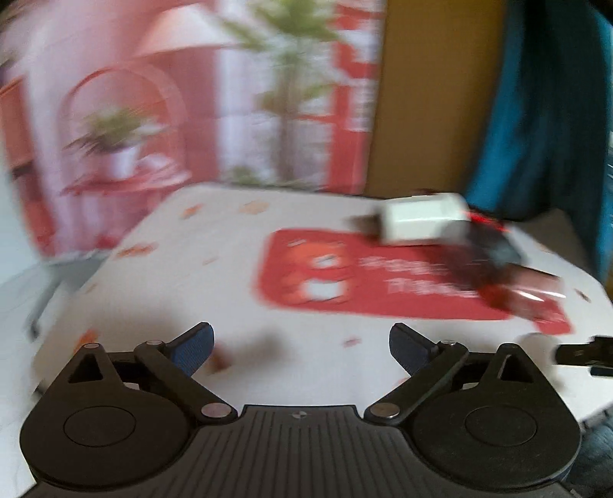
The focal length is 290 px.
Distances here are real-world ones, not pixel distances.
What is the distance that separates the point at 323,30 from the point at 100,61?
1.878 ft

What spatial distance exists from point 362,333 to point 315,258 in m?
0.139

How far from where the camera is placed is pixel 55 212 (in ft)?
2.264

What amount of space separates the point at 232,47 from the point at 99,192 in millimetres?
564

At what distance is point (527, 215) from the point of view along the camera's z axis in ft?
1.813

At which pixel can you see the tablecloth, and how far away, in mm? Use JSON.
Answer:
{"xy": [192, 287], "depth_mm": 331}

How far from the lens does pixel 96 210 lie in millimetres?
726

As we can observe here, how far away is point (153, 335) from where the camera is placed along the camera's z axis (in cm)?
26.7

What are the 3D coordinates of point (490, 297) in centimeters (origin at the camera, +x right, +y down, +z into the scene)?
(27.3, 5.7, 34.4)

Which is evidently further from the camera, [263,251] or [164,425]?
[263,251]

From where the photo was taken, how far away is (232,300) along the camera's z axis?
12.64 inches

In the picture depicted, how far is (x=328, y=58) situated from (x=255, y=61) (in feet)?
0.576

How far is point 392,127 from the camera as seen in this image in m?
0.642

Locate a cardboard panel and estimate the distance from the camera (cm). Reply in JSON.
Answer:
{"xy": [429, 96], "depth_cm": 53.3}

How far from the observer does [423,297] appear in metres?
0.348

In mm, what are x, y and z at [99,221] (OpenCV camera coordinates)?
(-643, -116, 750)

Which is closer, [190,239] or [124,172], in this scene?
[190,239]

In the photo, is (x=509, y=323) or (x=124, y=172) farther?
(x=124, y=172)

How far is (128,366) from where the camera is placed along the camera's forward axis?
8.1 centimetres
